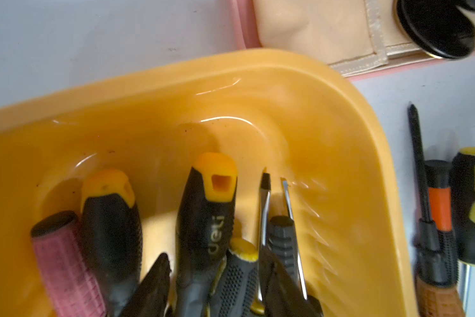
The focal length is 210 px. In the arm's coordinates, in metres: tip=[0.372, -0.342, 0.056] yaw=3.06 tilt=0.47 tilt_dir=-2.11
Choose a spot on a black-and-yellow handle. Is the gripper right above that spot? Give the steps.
Black-and-yellow handle: at (465, 174)
Spot straight below the gripper: (212, 253)
Offset right in the image ≈ 0.183 m
Offset up in the image ≈ 0.024 m
Image right, in the arm's axes = (cos(yaw), sin(yaw)) = (cos(3.06), sin(3.06)) = (-0.997, 0.082)
Image up, in the arm's axes = (-sin(yaw), cos(yaw)) = (-0.082, -0.997)
Move = offset right × image right + offset up × image up = 0.183 × (-0.997, 0.082) + 0.024 × (-0.082, -0.997) = (-0.184, -0.009) m
Goal = tip + move = (0.372, -0.342) + (-0.184, -0.009) = (0.188, -0.351) m
Distance to move = √((-0.184)² + (-0.009)²) = 0.184 m
Lined up (within 0.02 m)? 0.184 ≥ 0.02, so no
